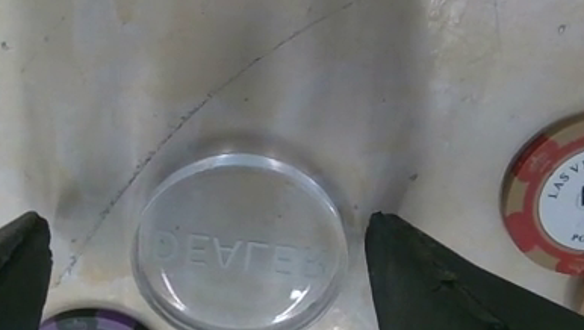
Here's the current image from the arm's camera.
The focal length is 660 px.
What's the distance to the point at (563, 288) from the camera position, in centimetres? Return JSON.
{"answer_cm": 16.3}
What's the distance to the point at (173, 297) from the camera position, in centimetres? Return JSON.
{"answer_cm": 16.1}
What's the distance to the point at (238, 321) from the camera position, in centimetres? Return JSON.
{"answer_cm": 16.5}
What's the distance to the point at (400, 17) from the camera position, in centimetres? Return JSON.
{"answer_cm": 13.4}
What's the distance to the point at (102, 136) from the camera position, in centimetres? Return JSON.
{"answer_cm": 14.3}
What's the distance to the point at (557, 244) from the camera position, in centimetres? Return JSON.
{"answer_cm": 15.6}
